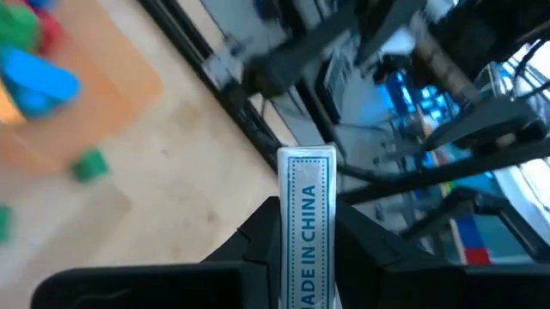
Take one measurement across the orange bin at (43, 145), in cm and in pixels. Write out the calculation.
Physical size ≈ 18.9 cm
Edge pixels: (51, 173), (118, 30)
Size in pixels = sqrt((118 - 51)^2 + (173 - 30)^2) = 158 px
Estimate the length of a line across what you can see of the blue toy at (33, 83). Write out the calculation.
Physical size ≈ 5.7 cm
Edge pixels: (21, 110), (44, 61)
Size in pixels = sqrt((44 - 21)^2 + (110 - 61)^2) = 54 px
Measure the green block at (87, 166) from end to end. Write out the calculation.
Physical size ≈ 3.7 cm
Edge pixels: (73, 174), (104, 159)
Size in pixels = sqrt((104 - 73)^2 + (174 - 159)^2) = 34 px
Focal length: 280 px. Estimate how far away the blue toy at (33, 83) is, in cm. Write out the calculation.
Depth = focal length * physical size / size in pixels = 280 * 5.7 / 54 = 29.6 cm
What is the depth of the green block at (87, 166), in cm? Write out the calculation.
Depth = focal length * physical size / size in pixels = 280 * 3.7 / 34 = 30.5 cm
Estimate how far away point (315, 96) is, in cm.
87.9
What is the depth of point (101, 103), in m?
0.37
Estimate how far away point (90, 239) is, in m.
0.31
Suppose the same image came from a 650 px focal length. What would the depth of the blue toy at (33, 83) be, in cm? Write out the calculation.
Depth = focal length * physical size / size in pixels = 650 * 5.7 / 54 = 68.6 cm
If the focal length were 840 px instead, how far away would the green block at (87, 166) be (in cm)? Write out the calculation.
Depth = focal length * physical size / size in pixels = 840 * 3.7 / 34 = 91.4 cm
